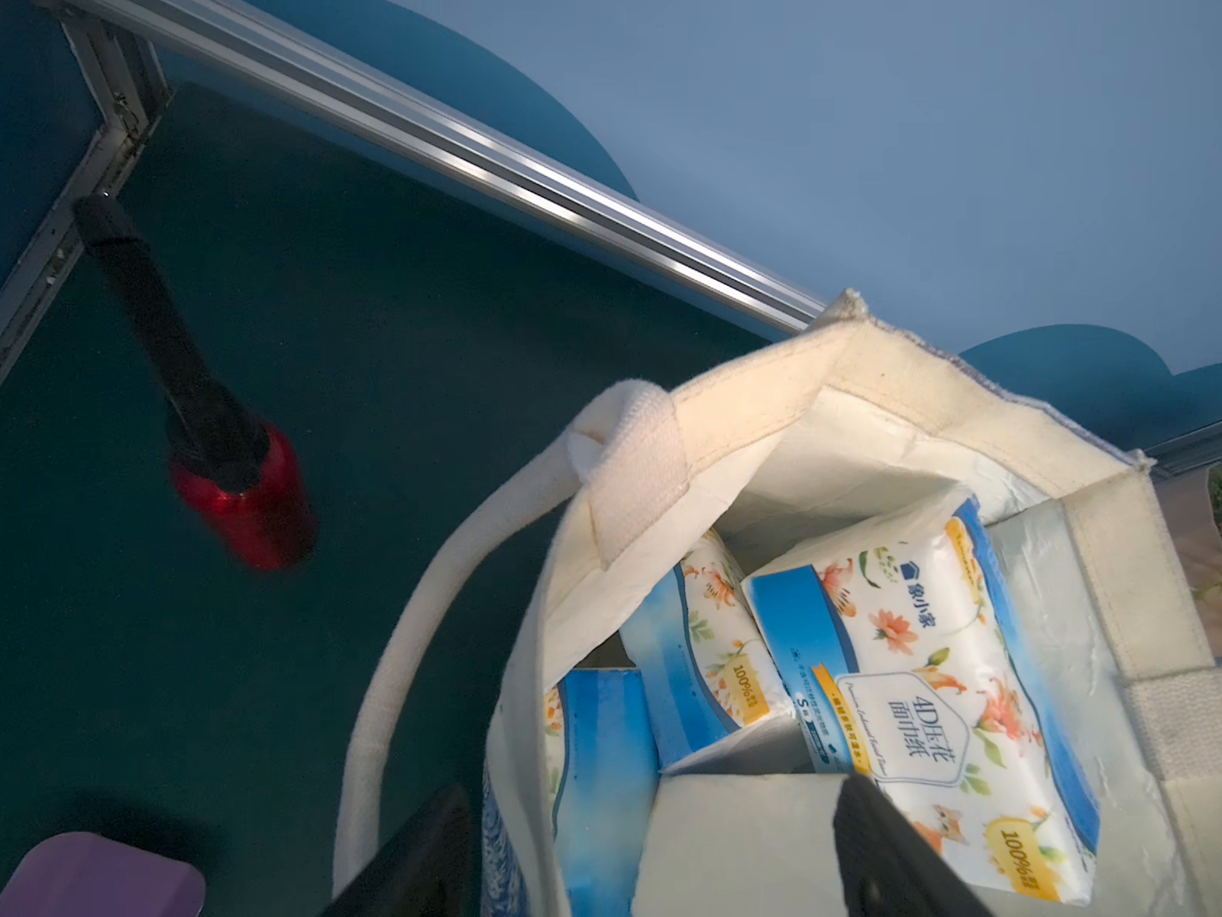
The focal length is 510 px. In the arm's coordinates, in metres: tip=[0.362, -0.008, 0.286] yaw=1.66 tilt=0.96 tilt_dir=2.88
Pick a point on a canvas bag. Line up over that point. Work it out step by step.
Canvas bag: pixel (867, 374)
Going straight down, the gripper lands at: (463, 745)
Error right in the image: about 0.082 m
Error up in the image: about 0.112 m
Image right, in the arm's axes = (cos(yaw), sin(yaw)) = (cos(1.66), sin(1.66)) = (-0.089, 0.996)
Image up, in the arm's axes = (-sin(yaw), cos(yaw)) = (-0.996, -0.089)
Move = error right * image right + error up * image up = 0.082 * (-0.089, 0.996) + 0.112 * (-0.996, -0.089) = (-0.119, 0.072) m
Target = tip + move = (0.362, -0.008) + (-0.119, 0.072) = (0.243, 0.064) m
Distance to move = sqrt((-0.119)^2 + 0.072^2) = 0.139 m
Lined up to begin with (within 0.02 m)? 0.139 >= 0.02, so no
